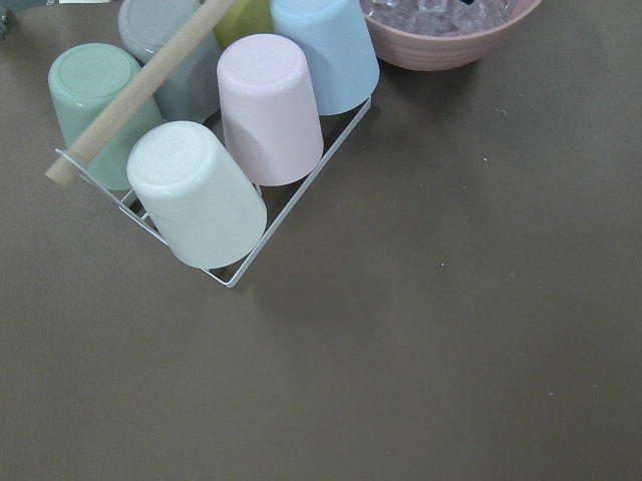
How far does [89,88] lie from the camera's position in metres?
0.291

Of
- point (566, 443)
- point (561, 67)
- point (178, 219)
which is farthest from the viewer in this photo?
point (561, 67)

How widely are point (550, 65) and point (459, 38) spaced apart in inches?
6.03

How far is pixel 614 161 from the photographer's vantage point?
1.403ft

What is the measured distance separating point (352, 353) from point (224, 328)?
0.368 feet

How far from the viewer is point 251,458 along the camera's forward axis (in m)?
0.372

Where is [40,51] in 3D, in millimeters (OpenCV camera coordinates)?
(-299, -205, 495)

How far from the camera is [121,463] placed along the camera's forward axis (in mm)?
376

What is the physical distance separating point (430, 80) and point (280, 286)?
251 mm

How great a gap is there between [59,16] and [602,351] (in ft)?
2.065

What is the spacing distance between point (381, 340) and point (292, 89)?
0.216 meters

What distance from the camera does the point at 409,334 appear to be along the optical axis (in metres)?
0.393

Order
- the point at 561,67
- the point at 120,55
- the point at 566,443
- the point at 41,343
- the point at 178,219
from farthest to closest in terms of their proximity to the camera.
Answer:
1. the point at 561,67
2. the point at 41,343
3. the point at 566,443
4. the point at 120,55
5. the point at 178,219

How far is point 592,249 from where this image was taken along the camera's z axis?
0.406 m

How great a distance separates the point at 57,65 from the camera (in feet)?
0.972

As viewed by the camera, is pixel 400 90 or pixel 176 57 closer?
pixel 176 57

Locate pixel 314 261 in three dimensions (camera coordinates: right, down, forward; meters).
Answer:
(-0.006, 0.016, 0.416)

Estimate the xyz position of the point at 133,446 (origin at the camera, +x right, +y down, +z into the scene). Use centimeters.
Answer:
(-15.2, 16.5, 37.9)

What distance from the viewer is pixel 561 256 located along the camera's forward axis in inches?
15.97

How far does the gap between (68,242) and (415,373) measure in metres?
0.334

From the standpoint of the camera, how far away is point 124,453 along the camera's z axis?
0.378m

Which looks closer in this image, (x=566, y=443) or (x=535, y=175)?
(x=566, y=443)

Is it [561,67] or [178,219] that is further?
[561,67]
